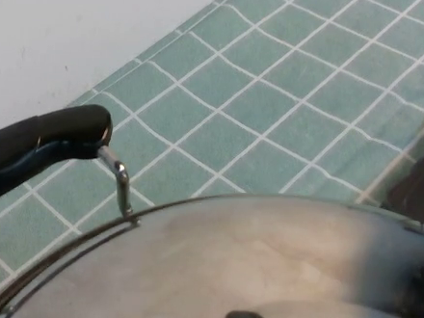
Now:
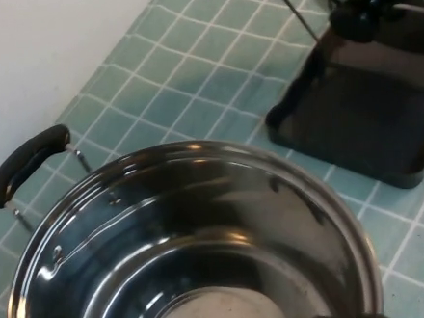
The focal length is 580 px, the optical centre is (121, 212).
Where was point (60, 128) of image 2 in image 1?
[97, 111]
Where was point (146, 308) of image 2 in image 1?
out of view
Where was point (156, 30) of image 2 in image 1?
[220, 35]
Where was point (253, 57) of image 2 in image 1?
[354, 105]
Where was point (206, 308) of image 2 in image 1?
out of view
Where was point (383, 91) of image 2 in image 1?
out of view
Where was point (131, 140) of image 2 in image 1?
[159, 173]
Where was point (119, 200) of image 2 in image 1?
hidden
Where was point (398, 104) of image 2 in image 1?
out of view
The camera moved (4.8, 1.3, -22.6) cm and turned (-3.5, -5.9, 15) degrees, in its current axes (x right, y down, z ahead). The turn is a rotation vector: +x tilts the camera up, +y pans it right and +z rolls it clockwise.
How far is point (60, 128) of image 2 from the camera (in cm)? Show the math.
In image 1: (97, 111)
Lens distortion: small
With the camera's turn undone = (97, 111) rotated by (3.5, 5.9, -15) degrees = (126, 77)
Shift in x = 126 - 60 = 66 px
Pixels from centre = 126 - 121 = 5 px
Depth = (focal length * move right - pixels from centre * move ahead) / shift = (580 * 4.8 - 5 * (-22.6)) / 66 = (2784 - (-113)) / 66 = 2897 / 66 = 43.9 cm
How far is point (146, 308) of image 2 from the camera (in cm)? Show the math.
In image 1: out of view, so can't triangulate
Estimated depth ~ 50.8 cm
